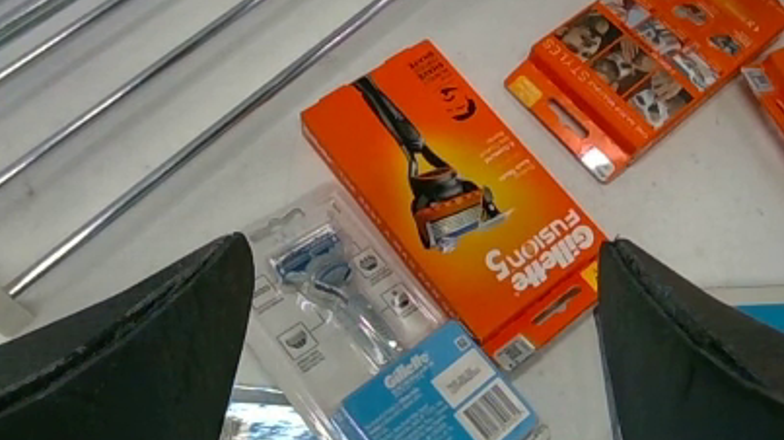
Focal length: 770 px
If the robot must leave behind whichever item appears nearer the bottom of the photo, which of the orange pack at pixel 460,197 or the small blister pack at pixel 421,421 does it take? Return JSON. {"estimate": "the orange pack"}
Tearing strips off a print of this image starting at its top, which of the orange pack at pixel 460,197 or the small blister pack at pixel 421,421 is torn away first? Return JSON. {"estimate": "the orange pack"}
